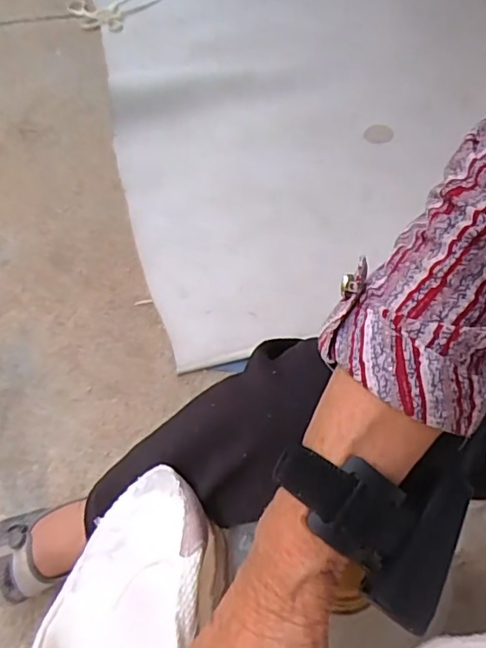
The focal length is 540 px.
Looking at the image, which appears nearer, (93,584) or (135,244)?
(93,584)

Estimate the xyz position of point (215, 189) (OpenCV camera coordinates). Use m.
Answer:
(-0.048, -0.233, 0.911)

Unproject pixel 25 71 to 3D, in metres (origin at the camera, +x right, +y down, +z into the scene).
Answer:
(-0.465, -0.540, 1.126)

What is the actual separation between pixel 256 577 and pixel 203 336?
0.554m

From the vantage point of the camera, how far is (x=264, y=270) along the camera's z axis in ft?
2.694

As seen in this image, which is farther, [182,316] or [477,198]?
[182,316]

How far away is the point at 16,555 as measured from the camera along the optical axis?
1.924ft

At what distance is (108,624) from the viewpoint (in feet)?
1.438

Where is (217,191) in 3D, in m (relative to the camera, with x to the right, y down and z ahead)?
(-0.043, -0.228, 0.909)

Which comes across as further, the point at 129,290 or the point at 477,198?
the point at 129,290

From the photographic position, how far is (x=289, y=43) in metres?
1.216

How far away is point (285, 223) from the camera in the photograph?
87.0 cm

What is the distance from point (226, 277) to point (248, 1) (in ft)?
2.492

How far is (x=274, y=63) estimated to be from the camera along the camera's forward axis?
1.187 m

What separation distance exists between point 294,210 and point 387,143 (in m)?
0.236

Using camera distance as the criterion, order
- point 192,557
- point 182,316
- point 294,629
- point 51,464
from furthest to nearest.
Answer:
point 182,316 → point 51,464 → point 192,557 → point 294,629

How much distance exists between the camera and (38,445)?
0.738m

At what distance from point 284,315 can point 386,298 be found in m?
0.528

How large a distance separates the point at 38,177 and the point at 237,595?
897mm

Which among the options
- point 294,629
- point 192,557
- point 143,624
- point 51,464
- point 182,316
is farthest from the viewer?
point 182,316

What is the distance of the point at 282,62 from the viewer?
121.8 centimetres

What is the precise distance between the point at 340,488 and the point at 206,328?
22.35 inches

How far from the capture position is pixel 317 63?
1229 mm
